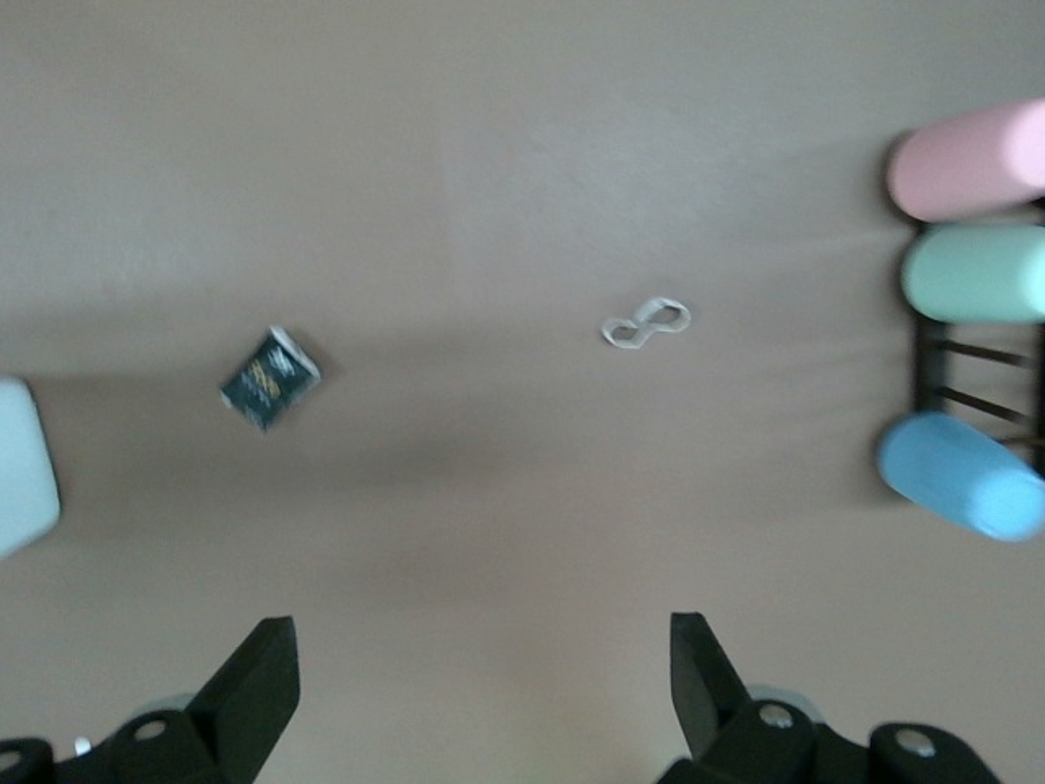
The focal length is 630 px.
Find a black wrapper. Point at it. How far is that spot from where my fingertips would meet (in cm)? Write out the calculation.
Where the fingertips would meet: pixel (484, 624), depth ≈ 16.4 cm
Black wrapper: pixel (268, 378), depth ≈ 52.7 cm
Forward = object depth - fingertip depth = 52.7 - 16.4 = 36.3 cm
Right of the fingertips ≈ -20.5 cm
Down from the fingertips ≈ -7.4 cm
Distance = √(forward² + right² + down²) = √(36.3² + (-20.5)² + (-7.4)²) = 42.3 cm
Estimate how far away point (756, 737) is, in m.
0.10
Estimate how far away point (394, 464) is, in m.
0.57
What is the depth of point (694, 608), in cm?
59.2
